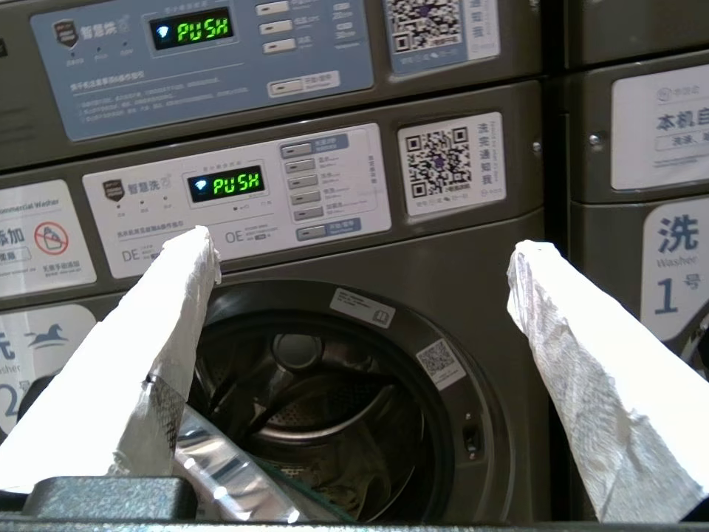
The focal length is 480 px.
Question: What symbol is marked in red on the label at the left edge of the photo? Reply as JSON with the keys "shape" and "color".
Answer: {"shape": "circle with a diagonal slash", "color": "red"}

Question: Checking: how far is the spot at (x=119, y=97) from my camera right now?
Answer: roughly 42.0 cm

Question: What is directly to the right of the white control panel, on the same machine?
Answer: A sticker with a QR code

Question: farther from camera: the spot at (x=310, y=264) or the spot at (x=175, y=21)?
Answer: the spot at (x=310, y=264)

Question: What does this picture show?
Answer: A gripper with two white-wrapped fingers is held in front of a row of commercial laundry machines with control panels and a round drum opening.

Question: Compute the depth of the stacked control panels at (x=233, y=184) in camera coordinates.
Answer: roughly 44.9 cm

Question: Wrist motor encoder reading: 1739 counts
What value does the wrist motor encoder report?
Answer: 1739 counts

